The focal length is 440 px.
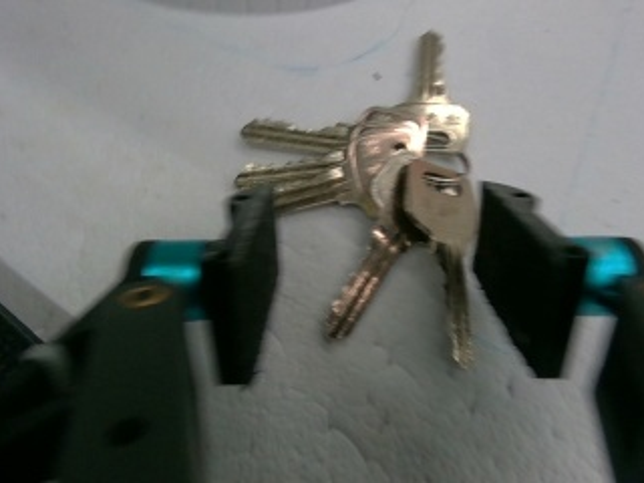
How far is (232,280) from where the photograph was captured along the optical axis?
73mm

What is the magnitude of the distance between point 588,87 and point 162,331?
5.89 inches

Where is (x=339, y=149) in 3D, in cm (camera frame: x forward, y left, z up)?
(12.2, -0.5, 2.5)

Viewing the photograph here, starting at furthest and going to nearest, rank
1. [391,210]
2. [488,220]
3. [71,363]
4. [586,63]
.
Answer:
[586,63] > [391,210] > [488,220] > [71,363]

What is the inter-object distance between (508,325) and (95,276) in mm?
94

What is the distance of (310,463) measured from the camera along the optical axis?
0.089 meters

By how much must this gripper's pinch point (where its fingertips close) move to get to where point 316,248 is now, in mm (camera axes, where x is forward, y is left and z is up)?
(-1, 15, 5)

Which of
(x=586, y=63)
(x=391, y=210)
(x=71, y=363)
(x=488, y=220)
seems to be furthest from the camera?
(x=586, y=63)

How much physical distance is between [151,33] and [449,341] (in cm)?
13.2

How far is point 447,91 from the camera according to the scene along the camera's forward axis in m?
0.137

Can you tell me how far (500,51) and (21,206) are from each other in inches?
5.98

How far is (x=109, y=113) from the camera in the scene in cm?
12.8

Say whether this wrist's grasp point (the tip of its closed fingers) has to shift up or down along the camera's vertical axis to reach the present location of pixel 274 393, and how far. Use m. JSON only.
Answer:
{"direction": "down", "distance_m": 0.027}

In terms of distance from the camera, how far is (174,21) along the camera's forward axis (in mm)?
147

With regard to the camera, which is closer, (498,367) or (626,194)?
(498,367)

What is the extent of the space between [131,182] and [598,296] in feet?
0.363

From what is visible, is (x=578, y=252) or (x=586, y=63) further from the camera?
(x=586, y=63)

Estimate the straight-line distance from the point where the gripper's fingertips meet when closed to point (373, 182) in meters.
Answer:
0.023

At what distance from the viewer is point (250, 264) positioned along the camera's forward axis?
0.259ft

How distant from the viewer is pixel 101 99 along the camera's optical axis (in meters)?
0.131

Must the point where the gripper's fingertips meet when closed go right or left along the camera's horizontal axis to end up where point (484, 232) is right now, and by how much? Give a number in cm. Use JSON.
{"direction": "right", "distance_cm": 2.2}

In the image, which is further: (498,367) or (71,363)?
(498,367)

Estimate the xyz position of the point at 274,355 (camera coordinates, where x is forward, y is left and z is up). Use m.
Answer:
(0.099, 0.011, -0.026)

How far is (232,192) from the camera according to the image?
4.63 inches

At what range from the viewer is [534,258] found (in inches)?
2.94

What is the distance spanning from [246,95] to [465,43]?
0.077 m

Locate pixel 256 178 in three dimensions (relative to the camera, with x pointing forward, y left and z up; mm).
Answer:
(119, 17, 17)
